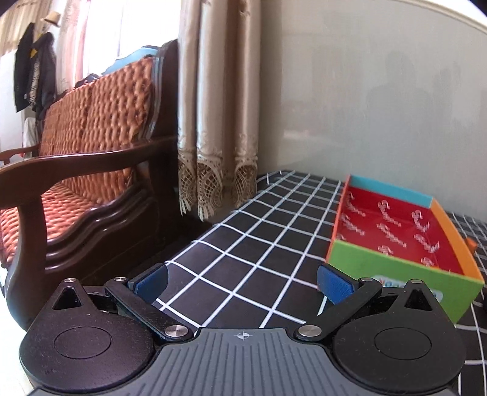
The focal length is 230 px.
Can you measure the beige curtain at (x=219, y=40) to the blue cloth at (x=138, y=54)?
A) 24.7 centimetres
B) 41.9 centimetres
B) 41.9 centimetres
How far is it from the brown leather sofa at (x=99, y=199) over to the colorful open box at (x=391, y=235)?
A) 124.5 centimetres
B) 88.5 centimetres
B) 88.5 centimetres
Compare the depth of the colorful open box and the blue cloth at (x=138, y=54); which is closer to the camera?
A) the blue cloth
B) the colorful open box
B) the colorful open box
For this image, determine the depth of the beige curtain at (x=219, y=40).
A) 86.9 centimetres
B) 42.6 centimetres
B) 42.6 centimetres
